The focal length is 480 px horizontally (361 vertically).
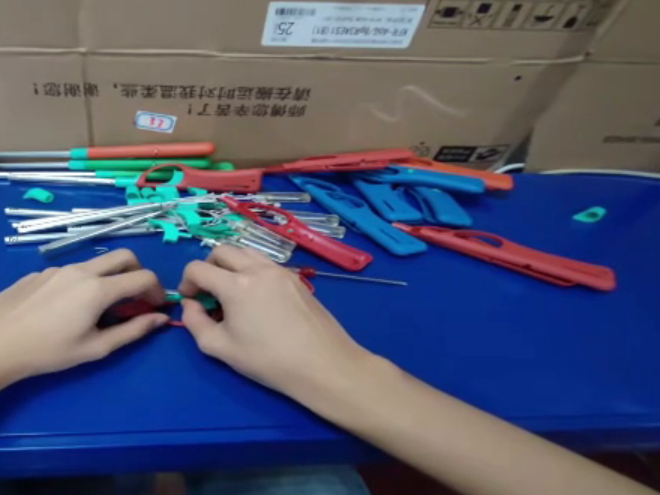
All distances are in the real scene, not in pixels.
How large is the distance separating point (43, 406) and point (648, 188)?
740mm

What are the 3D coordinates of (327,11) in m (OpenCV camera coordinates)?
(-0.003, -0.281, 0.442)

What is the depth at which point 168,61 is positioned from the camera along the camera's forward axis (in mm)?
428

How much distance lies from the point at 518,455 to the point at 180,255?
27.2cm

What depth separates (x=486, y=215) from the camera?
1.953 ft

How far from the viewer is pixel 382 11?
1.516ft

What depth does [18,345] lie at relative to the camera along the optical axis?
0.735 ft

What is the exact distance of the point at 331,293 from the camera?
1.351 ft

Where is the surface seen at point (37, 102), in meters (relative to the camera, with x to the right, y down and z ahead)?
(-0.290, -0.197, 0.419)

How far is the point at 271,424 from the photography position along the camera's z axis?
0.298 meters

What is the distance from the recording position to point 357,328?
40.4 cm

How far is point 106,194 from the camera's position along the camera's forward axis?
44.8cm

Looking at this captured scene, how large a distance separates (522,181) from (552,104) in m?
0.117

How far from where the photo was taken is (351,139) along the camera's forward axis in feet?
1.907

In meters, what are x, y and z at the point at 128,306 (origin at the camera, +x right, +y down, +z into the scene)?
(-0.141, 0.058, 0.324)
